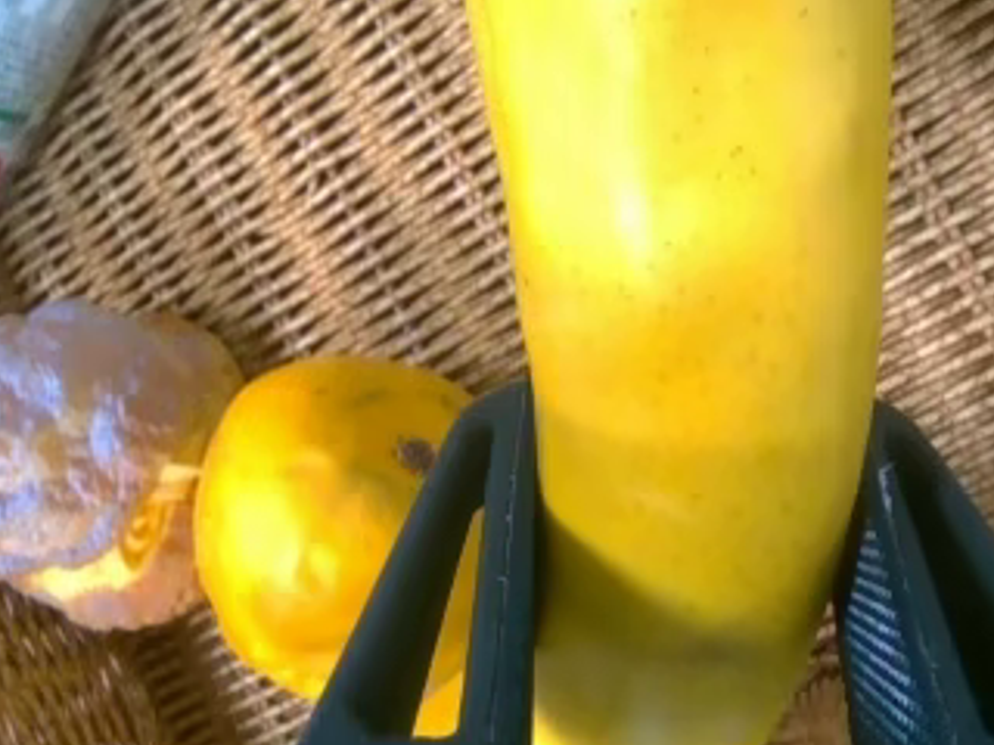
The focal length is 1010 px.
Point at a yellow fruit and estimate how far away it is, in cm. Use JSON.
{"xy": [330, 436], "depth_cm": 18.8}
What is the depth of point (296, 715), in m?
0.27
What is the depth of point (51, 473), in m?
0.21
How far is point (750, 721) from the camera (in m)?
0.12
